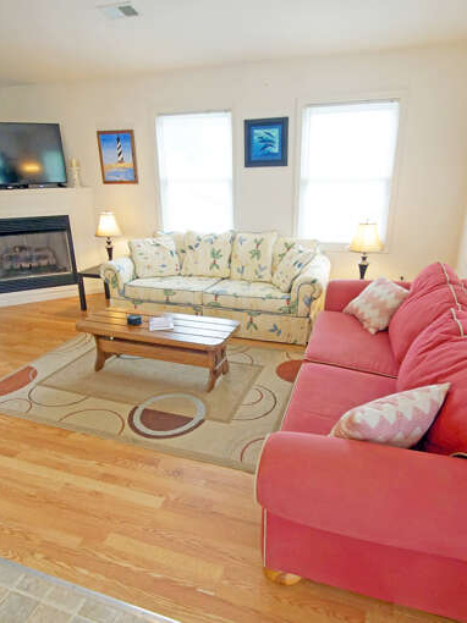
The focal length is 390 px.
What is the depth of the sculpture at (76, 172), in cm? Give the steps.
Edges: (72, 156), (76, 188)
Actual size: about 38.0 cm
Size in the image = sqrt((76 - 72)^2 + (188 - 156)^2) = 32 px
Depth = focal length * actual size / size in the image = 390 * 38.0 / 32 = 463.1 cm
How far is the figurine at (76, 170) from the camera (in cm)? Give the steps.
Edges: (72, 156), (76, 188)
Actual size: about 38.0 cm
Size in the image = sqrt((76 - 72)^2 + (188 - 156)^2) = 32 px
Depth = focal length * actual size / size in the image = 390 * 38.0 / 32 = 463.1 cm
